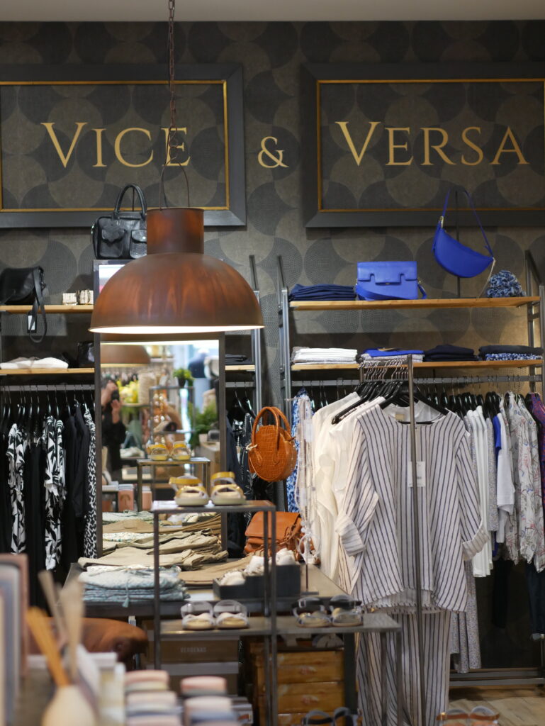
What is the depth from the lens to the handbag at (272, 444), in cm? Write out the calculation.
Edges: (272, 406), (271, 482)
Physical size parallel to the image plane ≈ 32.0 cm
Apparent size = √((272 - 271)² + (482 - 406)²) = 76 px
Focal length ≈ 1880 px
Distance = focal length · physical size / apparent size = 1880 · 32.0 / 76 = 791.6 cm
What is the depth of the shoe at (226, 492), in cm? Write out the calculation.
Edges: (210, 497), (245, 497)
Physical size parallel to the image plane ≈ 11.1 cm
Apparent size = 245 - 210 = 35 px
Distance = focal length · physical size / apparent size = 1880 · 11.1 / 35 = 596.2 cm
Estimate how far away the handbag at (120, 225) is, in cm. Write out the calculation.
Edges: (127, 184), (126, 261)
Physical size parallel to the image plane ≈ 34.1 cm
Apparent size = √((127 - 126)² + (261 - 184)²) = 77 px
Distance = focal length · physical size / apparent size = 1880 · 34.1 / 77 = 832.6 cm
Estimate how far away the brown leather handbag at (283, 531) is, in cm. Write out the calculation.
Edges: (245, 532), (300, 532)
Physical size parallel to the image plane ≈ 23.9 cm
Apparent size = 300 - 245 = 55 px
Distance = focal length · physical size / apparent size = 1880 · 23.9 / 55 = 816.9 cm
